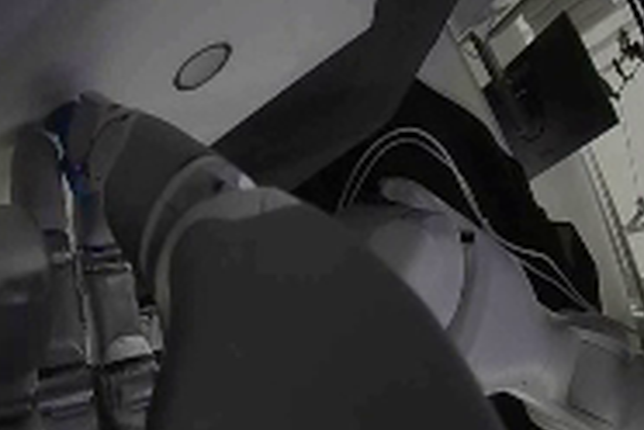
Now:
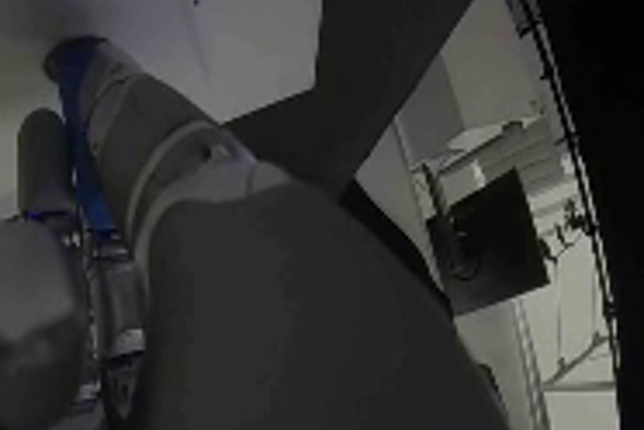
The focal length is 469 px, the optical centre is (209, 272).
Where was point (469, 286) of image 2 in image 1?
[537, 145]
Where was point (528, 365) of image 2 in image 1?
[606, 213]
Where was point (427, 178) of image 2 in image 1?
[476, 45]
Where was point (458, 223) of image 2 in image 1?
[516, 83]
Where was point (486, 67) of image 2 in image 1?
out of view
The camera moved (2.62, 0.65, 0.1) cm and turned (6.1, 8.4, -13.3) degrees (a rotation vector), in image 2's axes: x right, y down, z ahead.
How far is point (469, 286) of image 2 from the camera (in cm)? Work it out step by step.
In image 1: (537, 145)
Lens distortion: too large to triangulate
Depth by eye ~ 164.3 cm
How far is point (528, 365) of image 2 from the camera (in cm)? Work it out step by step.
In image 1: (606, 213)
Lens distortion: too large to triangulate
Depth by eye ~ 301.7 cm
